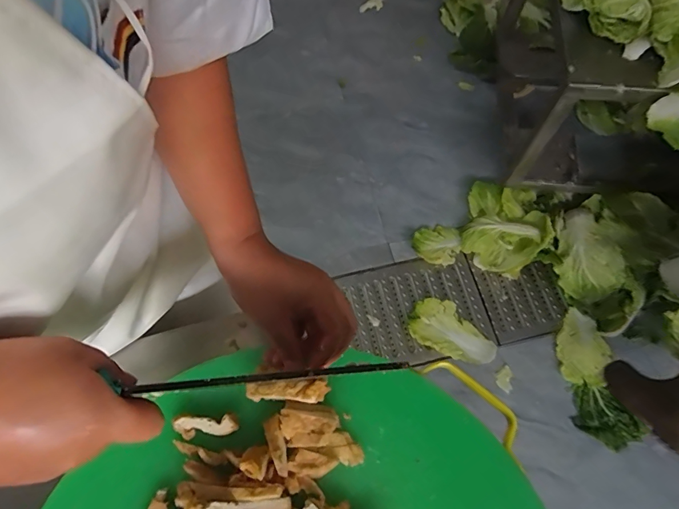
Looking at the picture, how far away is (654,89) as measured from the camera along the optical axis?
32.39 inches

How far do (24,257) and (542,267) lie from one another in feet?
4.35

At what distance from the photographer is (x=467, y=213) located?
1407 millimetres

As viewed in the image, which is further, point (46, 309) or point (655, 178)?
point (655, 178)

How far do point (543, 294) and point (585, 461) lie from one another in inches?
19.06

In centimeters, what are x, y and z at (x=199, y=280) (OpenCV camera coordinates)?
(-15.4, 2.8, 46.3)

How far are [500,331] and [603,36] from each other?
0.77m

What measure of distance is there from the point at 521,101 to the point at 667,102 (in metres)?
0.69

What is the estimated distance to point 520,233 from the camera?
4.231 ft

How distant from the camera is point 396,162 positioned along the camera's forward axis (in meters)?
1.51

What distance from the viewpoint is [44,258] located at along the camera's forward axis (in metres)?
0.20

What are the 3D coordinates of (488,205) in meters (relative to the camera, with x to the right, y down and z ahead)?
(0.490, -0.161, 1.390)

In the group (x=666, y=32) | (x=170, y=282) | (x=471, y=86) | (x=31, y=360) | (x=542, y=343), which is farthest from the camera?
(x=471, y=86)

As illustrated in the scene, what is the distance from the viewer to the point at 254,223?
346 millimetres

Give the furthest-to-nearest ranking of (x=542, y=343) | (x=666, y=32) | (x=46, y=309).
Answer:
(x=542, y=343) → (x=666, y=32) → (x=46, y=309)

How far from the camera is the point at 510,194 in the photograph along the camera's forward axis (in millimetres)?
1396

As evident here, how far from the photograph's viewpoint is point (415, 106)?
1.69 meters

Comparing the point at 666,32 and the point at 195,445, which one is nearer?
the point at 195,445

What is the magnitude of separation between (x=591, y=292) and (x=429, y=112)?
2.925 feet

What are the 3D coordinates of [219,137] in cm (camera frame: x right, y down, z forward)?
(-9.6, -9.4, 33.9)

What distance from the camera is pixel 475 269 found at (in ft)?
4.34

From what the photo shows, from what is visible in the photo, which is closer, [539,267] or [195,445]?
[195,445]

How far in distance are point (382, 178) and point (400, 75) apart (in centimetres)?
56.3
